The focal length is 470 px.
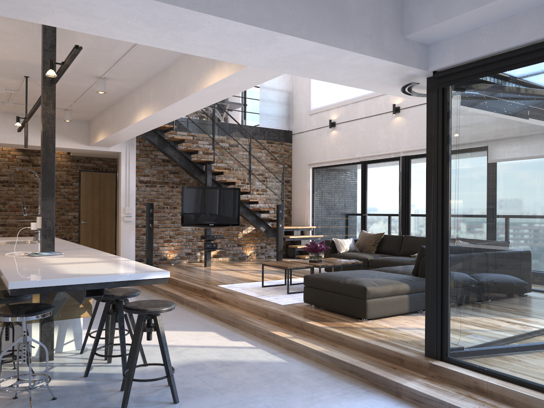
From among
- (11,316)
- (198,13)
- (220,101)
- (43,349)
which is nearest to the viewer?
(198,13)

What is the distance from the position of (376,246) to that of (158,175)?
439 cm

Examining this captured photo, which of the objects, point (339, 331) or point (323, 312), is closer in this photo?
point (339, 331)

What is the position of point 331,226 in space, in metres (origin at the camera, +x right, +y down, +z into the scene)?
(1.25, 0.31, 9.93)

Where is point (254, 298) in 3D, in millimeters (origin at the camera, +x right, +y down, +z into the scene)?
(-216, 1061, 5707)

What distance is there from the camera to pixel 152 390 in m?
3.30

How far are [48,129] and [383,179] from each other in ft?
20.4

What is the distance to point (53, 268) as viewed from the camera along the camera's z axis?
111 inches

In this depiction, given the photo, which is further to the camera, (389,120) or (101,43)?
(389,120)

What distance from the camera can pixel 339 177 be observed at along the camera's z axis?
9728 millimetres

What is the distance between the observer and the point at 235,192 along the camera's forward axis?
29.8ft

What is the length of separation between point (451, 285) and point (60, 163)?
883 centimetres

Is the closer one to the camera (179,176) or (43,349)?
(43,349)

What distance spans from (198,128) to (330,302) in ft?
16.1

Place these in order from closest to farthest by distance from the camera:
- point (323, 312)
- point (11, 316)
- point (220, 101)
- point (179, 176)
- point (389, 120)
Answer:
point (11, 316), point (323, 312), point (389, 120), point (179, 176), point (220, 101)

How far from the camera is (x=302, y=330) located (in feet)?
15.0

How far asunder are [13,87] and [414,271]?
5.56 metres

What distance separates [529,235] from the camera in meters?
2.87

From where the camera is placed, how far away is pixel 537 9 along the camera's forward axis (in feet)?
8.79

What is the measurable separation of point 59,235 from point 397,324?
7.87 metres

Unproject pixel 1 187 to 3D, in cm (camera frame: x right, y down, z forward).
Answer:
(-534, -46, 930)

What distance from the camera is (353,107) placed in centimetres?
929

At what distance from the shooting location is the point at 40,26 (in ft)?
13.5
